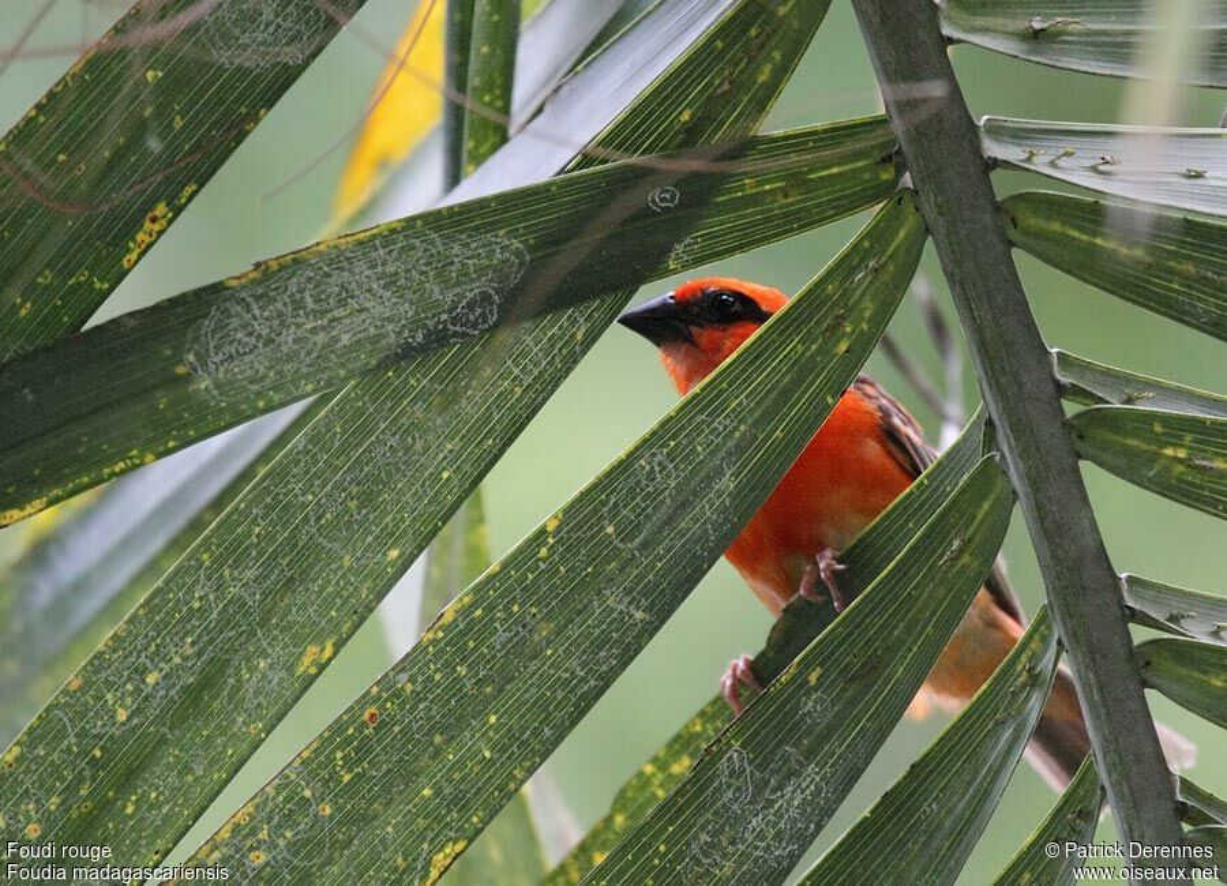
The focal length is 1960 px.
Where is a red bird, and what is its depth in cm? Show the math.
Pixel: (848, 506)
Opposite edges: (664, 297), (1069, 776)
Apparent span = √((1069 - 664)² + (776 - 297)²) = 627 px
True span ≈ 12.5 cm
Distance = focal length · true span / apparent span = 1960 · 12.5 / 627 = 39.1 cm
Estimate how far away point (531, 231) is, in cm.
24.8
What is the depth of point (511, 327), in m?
0.25
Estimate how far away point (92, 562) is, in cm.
33.5
